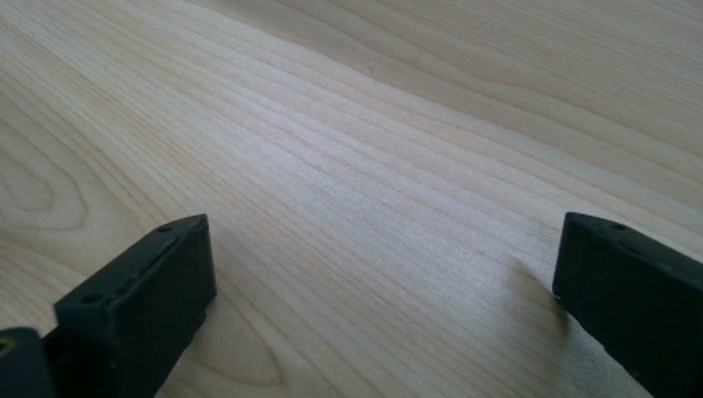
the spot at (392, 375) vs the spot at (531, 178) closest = the spot at (392, 375)
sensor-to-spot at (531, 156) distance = 4.7in
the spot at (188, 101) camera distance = 5.2in
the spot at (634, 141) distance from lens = 4.8in
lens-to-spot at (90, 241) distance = 4.2in
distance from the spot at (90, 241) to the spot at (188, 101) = 2.2in
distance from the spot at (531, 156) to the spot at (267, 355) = 4.0in
